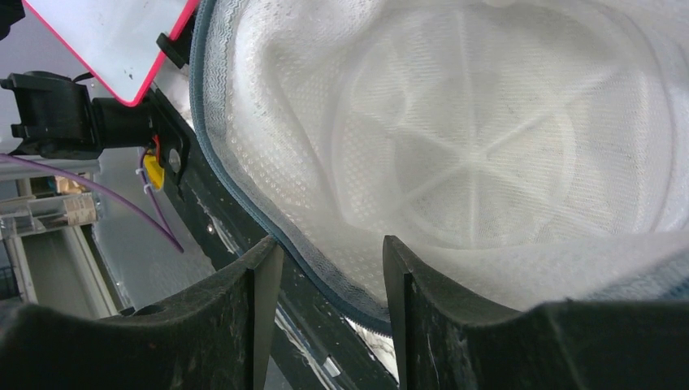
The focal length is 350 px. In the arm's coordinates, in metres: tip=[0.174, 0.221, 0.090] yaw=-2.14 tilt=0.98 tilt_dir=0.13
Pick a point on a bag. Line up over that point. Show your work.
Bag: pixel (487, 155)
Where the gripper would land: (333, 240)
Offset right in the image ≈ 0.033 m
Offset up in the image ≈ 0.033 m
Image right, in the arm's axes = (cos(yaw), sin(yaw)) = (cos(-2.14), sin(-2.14)) = (-0.539, -0.842)
Image up, in the arm's axes = (-sin(yaw), cos(yaw)) = (0.842, -0.539)
Move = offset right · image right + offset up · image up = 0.033 · (-0.539, -0.842) + 0.033 · (0.842, -0.539) = (0.010, -0.046) m
Goal = tip + move = (0.174, 0.221) + (0.010, -0.046) = (0.184, 0.175) m
Distance to move = √(0.010² + (-0.046)²) = 0.047 m
Lined up before the move (within 0.02 m)? 0.047 ≥ 0.02, so no
